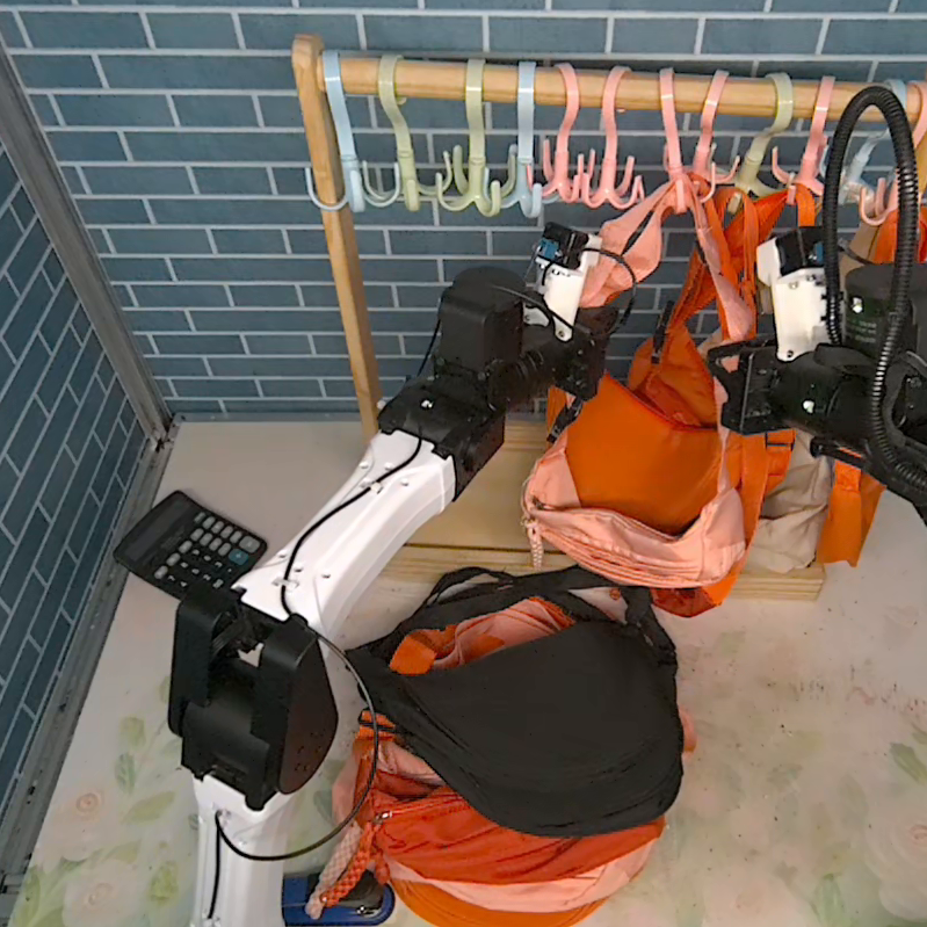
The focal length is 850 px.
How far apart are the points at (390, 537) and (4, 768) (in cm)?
61.9
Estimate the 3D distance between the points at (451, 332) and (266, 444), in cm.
67.8
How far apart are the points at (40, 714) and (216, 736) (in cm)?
58.4
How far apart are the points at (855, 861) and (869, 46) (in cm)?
82.4
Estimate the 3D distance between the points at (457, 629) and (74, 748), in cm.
43.4
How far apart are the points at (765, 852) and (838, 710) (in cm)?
18.9
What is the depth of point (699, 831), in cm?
87.1
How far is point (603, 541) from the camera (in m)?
0.860
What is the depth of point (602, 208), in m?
0.763
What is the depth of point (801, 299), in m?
0.610
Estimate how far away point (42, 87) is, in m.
0.900
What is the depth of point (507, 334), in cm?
62.9
